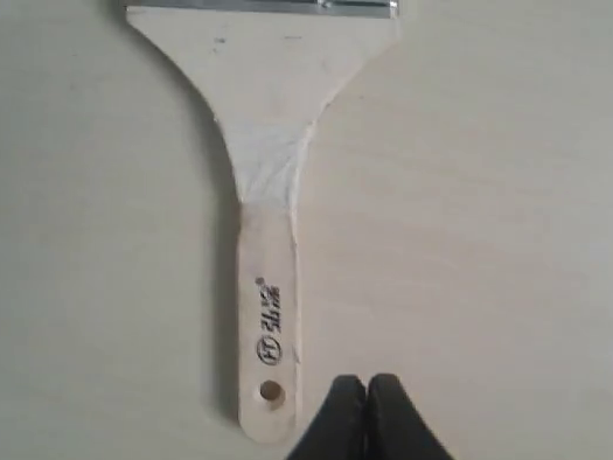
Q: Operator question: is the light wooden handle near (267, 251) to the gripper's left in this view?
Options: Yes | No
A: Yes
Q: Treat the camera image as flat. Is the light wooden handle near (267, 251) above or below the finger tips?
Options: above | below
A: above
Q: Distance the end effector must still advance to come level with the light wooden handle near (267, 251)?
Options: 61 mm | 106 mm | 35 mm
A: 106 mm
